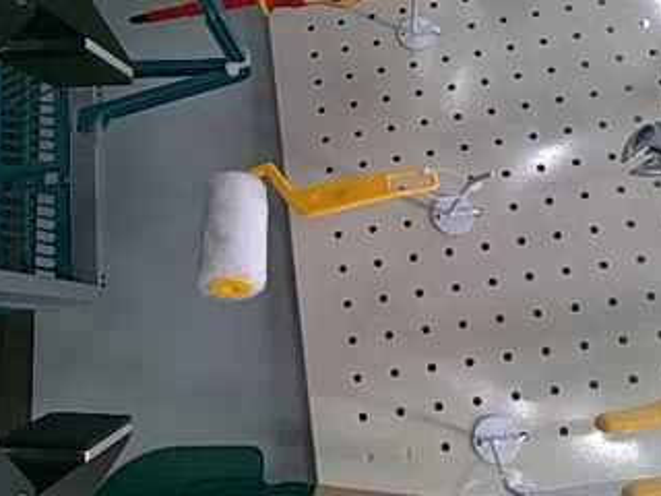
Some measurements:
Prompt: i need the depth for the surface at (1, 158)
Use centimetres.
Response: 31.9 centimetres.

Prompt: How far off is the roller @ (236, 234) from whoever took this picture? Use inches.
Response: Its depth is about 11.2 inches.

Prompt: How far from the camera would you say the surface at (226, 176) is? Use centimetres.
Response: Around 31.2 centimetres.

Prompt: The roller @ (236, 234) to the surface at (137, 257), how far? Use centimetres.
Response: Straight line: 18.4 centimetres.

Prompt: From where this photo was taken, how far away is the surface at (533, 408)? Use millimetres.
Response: Approximately 322 millimetres.

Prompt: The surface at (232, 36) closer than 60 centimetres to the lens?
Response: Yes

